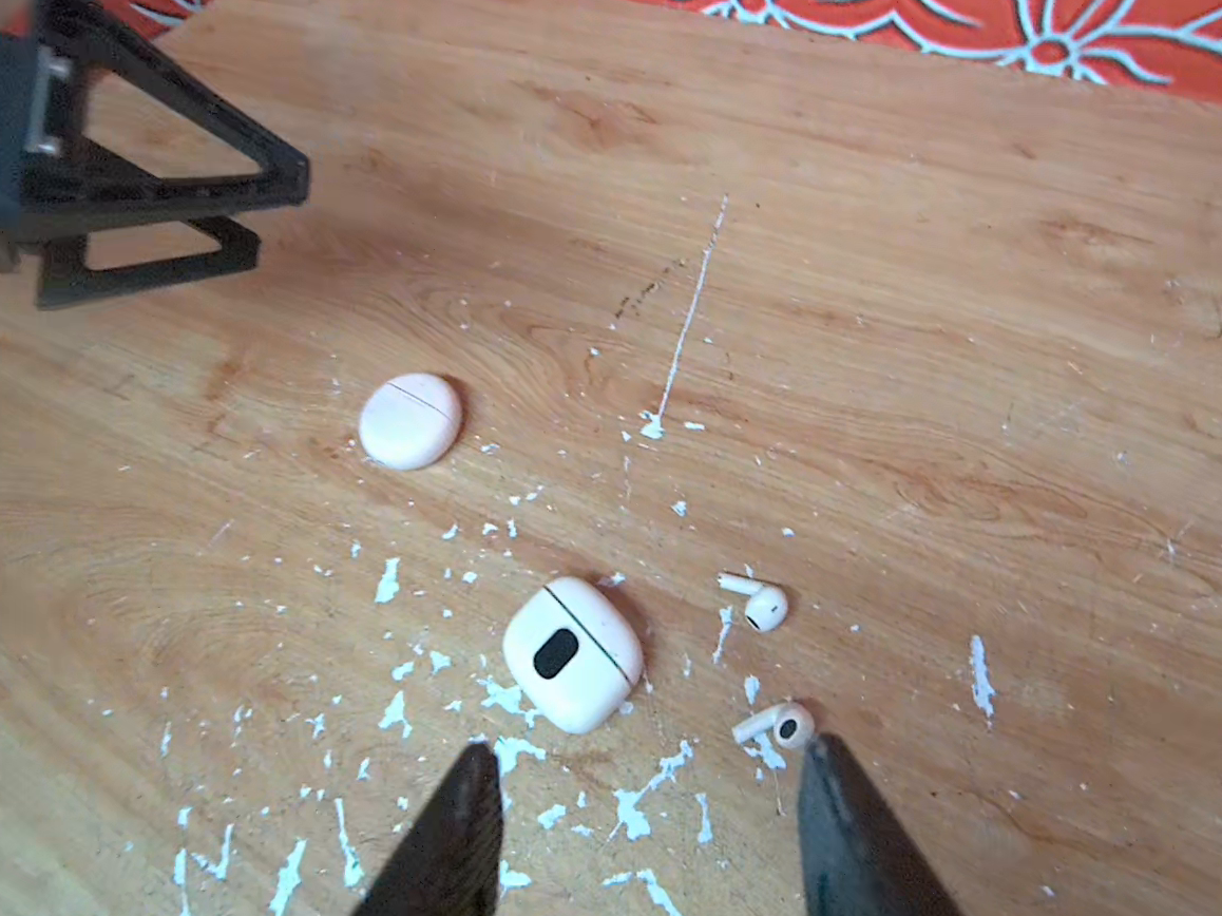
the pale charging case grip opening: 53 mm
